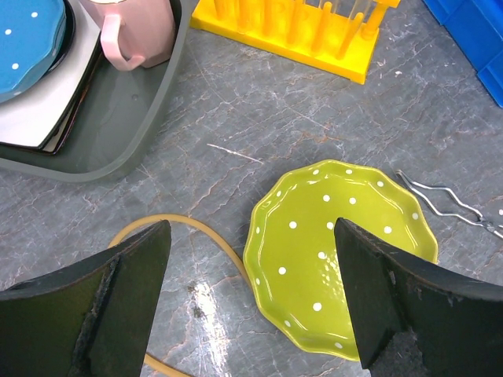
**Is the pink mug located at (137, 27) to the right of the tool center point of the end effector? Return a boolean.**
false

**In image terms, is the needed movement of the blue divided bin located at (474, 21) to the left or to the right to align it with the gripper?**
left

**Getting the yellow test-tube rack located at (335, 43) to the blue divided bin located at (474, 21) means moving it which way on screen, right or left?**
right

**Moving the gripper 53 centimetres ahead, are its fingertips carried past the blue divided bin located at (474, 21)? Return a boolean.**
true

